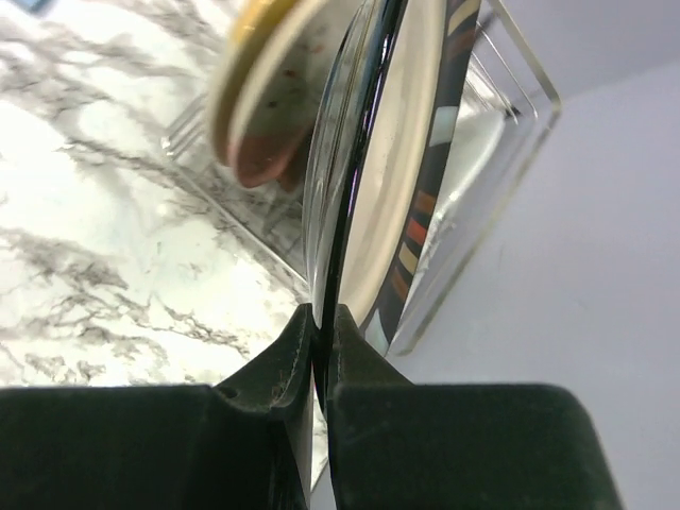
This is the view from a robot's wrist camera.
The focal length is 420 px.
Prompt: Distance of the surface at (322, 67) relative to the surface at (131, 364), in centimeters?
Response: Looks like 33.1 cm.

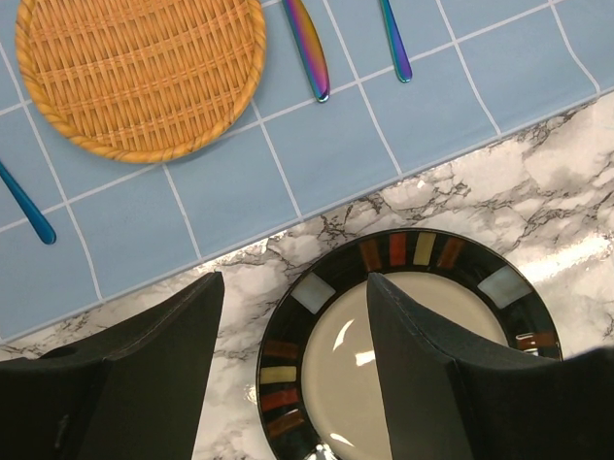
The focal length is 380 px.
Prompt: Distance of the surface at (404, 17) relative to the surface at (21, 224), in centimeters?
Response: Looks like 33.9 cm.

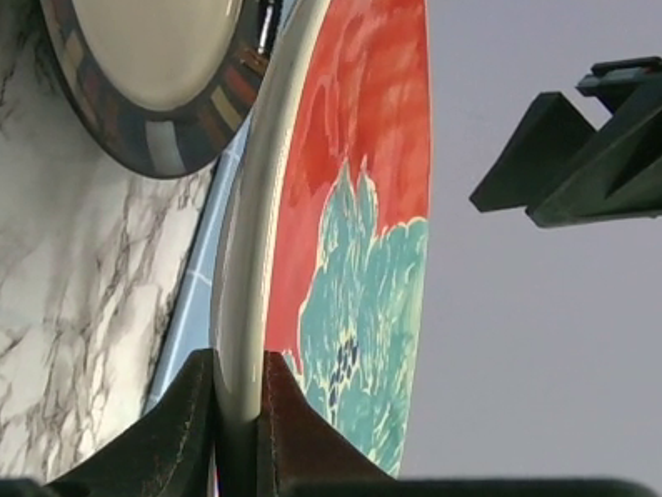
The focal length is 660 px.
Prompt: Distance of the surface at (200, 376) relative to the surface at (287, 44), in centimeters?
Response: Looks like 6.2 cm.

